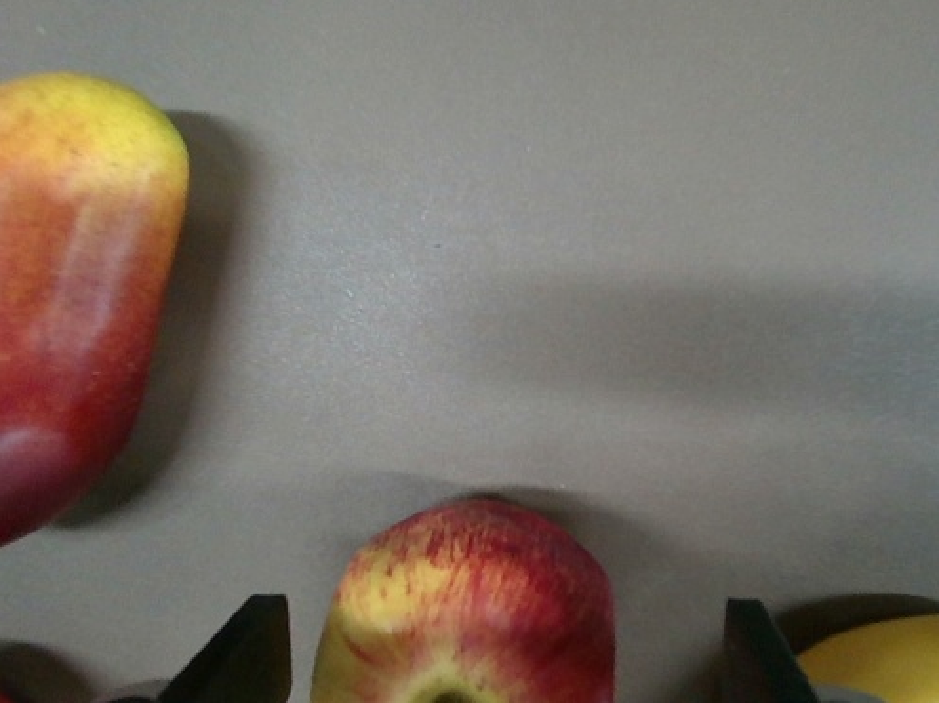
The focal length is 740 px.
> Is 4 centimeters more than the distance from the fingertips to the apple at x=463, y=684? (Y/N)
Y
